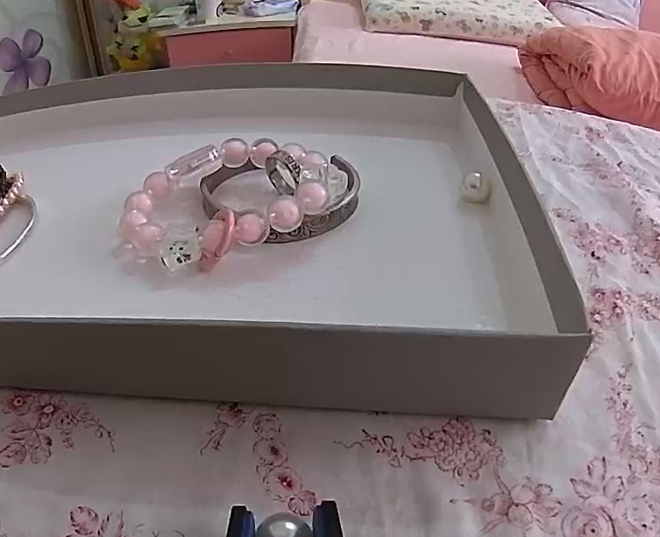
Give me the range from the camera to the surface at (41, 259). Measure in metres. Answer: 0.204 metres
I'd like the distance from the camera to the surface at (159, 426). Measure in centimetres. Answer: 14.2 centimetres
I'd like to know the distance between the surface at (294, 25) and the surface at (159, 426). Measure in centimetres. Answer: 181.7 centimetres
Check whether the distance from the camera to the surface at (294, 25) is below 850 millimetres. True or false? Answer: false
